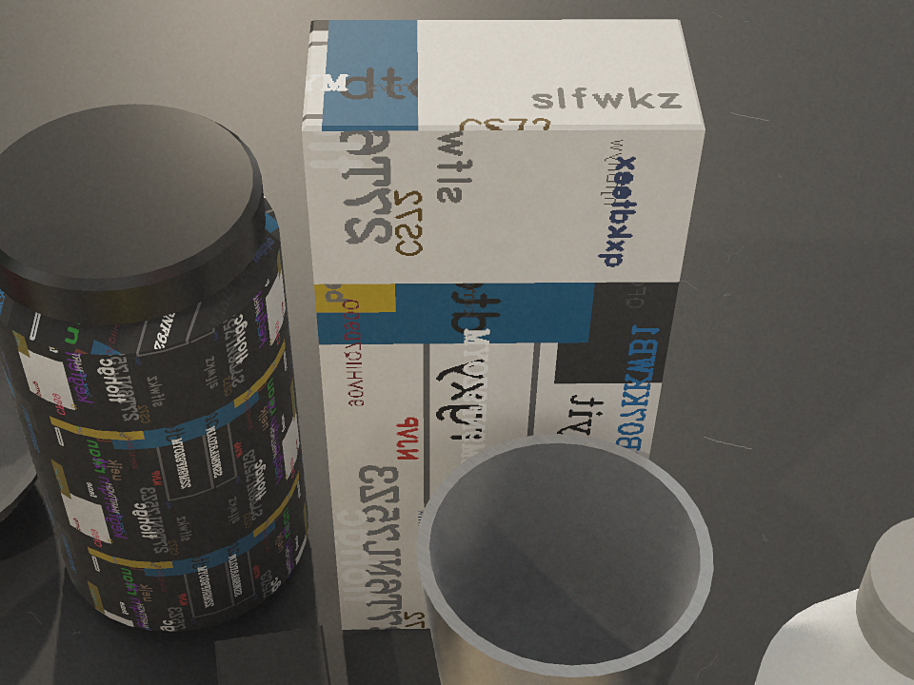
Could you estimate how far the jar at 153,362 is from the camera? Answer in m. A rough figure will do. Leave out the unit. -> 0.34
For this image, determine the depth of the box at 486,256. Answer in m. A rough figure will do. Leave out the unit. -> 0.32
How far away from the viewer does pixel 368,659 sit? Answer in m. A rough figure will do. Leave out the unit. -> 0.43
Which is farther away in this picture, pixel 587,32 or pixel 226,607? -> pixel 226,607
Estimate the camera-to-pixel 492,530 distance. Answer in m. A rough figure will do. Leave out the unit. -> 0.37
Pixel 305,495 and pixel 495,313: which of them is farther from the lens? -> pixel 305,495
